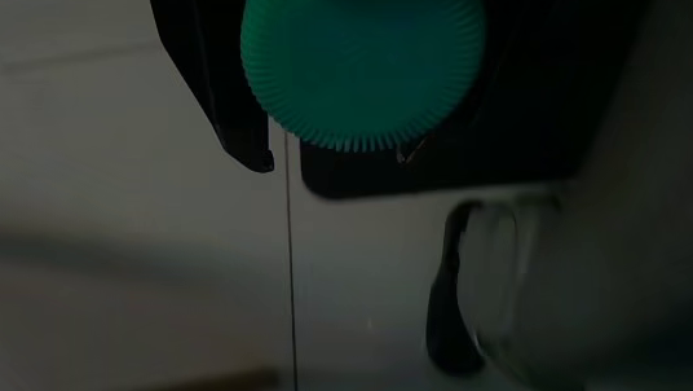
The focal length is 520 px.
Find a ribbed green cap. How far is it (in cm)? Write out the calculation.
Pixel: (363, 23)
Endpoints: (242, 26), (485, 26)
Size in the image = 485 − 242 = 243 px
Actual size ≈ 3.3 cm
Distance = focal length × actual size / size in the image = 520 × 3.3 / 243 = 7.1 cm
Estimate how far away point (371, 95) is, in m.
0.075
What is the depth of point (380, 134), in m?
0.079
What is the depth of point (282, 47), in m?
0.071
